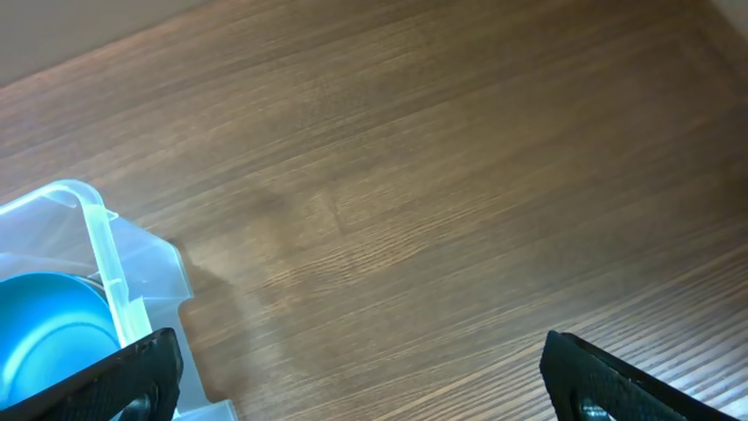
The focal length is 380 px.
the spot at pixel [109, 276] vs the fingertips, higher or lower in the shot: higher
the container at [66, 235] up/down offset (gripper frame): 7.8 cm down
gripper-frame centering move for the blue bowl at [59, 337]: 29.5 cm to the left; 18.5 cm down
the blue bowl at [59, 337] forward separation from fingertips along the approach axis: 19.7 cm
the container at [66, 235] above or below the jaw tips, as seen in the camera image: above
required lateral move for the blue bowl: left
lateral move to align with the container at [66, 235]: 25.4 cm to the left
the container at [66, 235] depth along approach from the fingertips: 20.0 cm
